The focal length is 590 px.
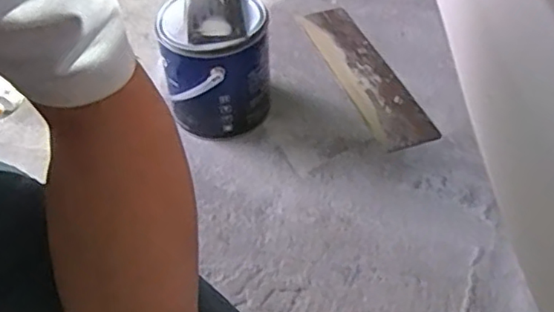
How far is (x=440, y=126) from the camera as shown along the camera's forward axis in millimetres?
868

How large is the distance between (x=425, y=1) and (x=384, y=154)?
1.245 ft

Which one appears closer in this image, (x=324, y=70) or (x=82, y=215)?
(x=82, y=215)

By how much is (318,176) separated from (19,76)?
514 mm

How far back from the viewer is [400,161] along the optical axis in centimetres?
82.1

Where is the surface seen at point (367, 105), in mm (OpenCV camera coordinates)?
(136, -75, 892)

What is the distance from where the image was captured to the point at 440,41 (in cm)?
97.2

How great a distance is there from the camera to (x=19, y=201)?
40.4 cm

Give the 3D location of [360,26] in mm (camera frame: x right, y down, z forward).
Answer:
(143, -222, 1017)

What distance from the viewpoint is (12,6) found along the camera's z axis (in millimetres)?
283

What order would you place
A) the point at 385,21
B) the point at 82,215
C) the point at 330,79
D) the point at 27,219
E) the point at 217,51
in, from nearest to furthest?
the point at 82,215 < the point at 27,219 < the point at 217,51 < the point at 330,79 < the point at 385,21

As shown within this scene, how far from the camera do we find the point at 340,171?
0.807 metres

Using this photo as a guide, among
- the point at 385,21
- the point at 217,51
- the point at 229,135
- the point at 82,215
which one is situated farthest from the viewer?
the point at 385,21

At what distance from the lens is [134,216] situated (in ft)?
1.103

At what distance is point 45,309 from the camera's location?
0.357 metres

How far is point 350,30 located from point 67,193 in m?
0.742

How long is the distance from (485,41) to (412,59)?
2.442ft

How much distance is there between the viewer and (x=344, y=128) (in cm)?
86.1

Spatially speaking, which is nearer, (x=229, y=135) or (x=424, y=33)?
(x=229, y=135)

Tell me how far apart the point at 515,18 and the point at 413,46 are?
0.789m

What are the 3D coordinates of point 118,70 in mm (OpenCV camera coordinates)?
(-95, -51, 352)

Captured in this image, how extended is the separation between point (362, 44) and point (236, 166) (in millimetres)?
323

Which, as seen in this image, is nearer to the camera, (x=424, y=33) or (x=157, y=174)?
(x=157, y=174)
